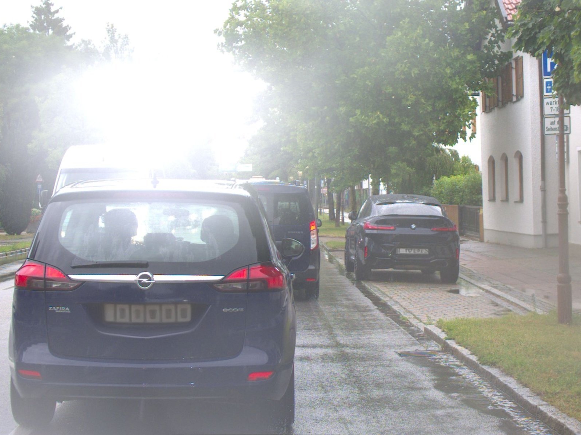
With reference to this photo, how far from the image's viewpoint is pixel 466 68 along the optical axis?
116 ft

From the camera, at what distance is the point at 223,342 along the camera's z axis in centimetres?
720

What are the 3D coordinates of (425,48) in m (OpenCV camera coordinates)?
(3.56, -4.45, 32.96)

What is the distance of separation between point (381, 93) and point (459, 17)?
11.6 ft

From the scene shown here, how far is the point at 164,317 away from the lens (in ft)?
23.5

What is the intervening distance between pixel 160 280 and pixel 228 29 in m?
29.9

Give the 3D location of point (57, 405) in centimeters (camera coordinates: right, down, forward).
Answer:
(-135, 108, 716)

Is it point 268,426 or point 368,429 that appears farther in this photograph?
point 368,429

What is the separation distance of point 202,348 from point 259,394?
0.43 metres

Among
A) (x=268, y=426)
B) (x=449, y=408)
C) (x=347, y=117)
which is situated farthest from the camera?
(x=347, y=117)

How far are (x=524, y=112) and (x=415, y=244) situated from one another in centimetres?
1547

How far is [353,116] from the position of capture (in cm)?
3404

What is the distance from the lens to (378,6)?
35326mm

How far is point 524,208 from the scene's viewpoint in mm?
37331

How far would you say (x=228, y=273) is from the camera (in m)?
7.25

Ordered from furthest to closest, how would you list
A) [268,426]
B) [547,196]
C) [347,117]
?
[347,117] → [547,196] → [268,426]

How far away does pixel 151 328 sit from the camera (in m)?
7.17

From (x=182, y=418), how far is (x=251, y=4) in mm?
33056

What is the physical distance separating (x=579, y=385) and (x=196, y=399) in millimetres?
3656

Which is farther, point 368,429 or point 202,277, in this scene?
point 368,429

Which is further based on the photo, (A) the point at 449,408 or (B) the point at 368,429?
(A) the point at 449,408

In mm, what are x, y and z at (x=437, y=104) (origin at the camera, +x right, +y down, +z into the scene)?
(3964, -3041, 33747)

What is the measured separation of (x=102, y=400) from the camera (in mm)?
7112
